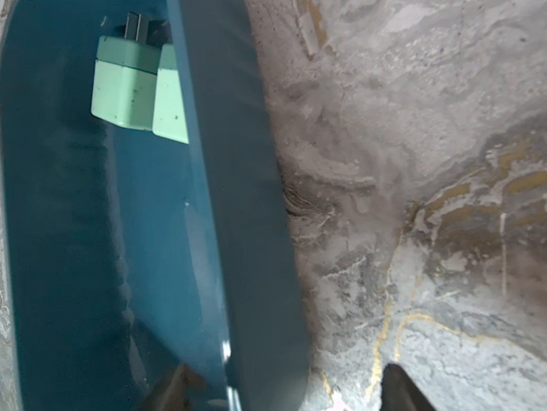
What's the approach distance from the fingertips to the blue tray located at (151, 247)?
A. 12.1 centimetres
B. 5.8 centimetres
A
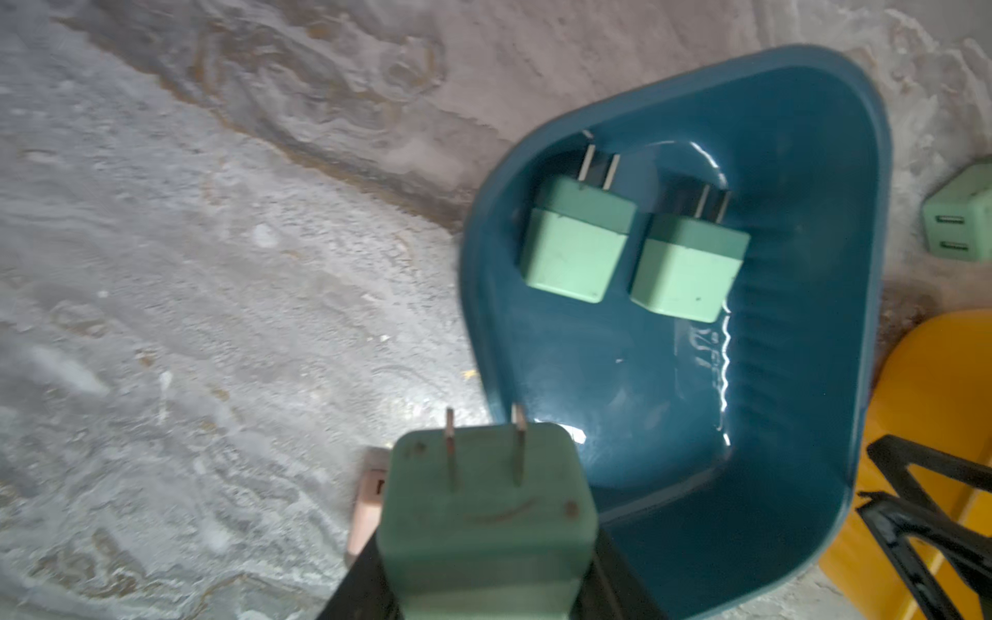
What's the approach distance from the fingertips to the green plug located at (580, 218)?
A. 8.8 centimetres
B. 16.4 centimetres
A
